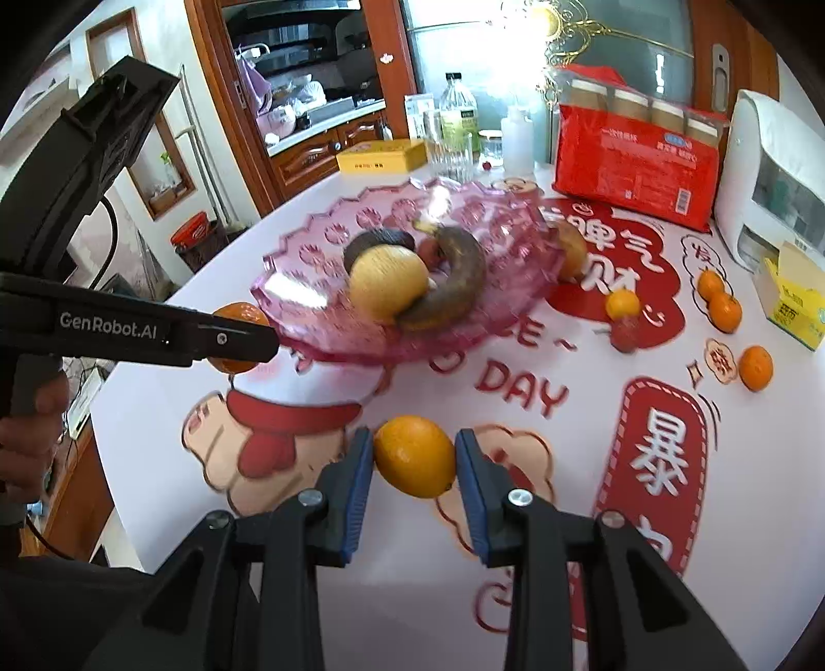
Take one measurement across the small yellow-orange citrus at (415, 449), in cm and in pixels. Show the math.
Physical size ≈ 3.2 cm
Edge pixels: (415, 415), (415, 497)
Apparent size = 497 - 415 = 82 px
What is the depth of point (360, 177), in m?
0.572
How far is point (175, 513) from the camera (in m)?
0.200
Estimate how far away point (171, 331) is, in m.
0.076
